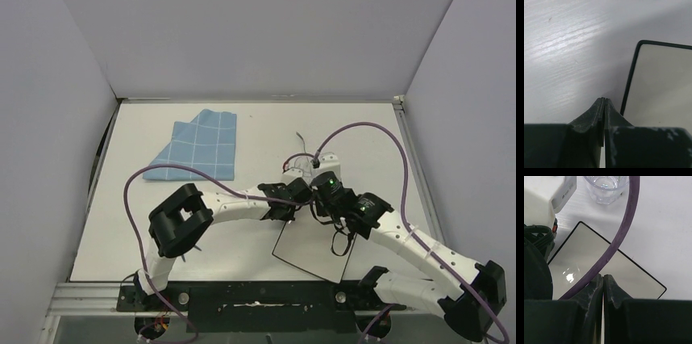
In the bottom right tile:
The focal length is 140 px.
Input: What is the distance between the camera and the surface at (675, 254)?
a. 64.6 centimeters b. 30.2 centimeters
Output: b
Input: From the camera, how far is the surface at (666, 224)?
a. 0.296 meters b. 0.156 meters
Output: a
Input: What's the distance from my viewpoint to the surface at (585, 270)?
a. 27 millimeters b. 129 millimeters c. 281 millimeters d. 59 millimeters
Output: c
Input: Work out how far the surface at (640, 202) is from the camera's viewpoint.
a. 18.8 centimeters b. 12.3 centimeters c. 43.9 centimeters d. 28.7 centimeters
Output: d
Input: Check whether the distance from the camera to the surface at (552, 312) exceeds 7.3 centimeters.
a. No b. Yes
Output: a
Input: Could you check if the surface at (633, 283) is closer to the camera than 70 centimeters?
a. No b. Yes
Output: b
